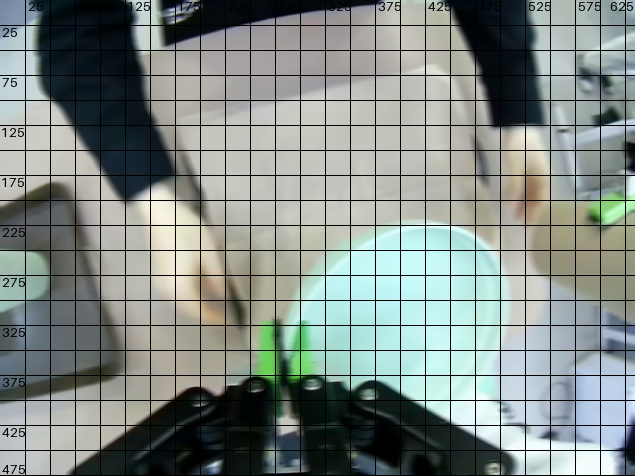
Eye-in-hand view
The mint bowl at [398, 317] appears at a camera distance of 17 cm.
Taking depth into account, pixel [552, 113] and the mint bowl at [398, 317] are 201 cm apart.
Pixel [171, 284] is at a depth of 34 cm.
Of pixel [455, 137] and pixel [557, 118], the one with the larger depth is pixel [557, 118].
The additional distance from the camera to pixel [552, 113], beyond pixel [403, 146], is 105 cm.
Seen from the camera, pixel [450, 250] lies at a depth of 15 cm.
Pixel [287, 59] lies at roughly 47 cm from the camera.
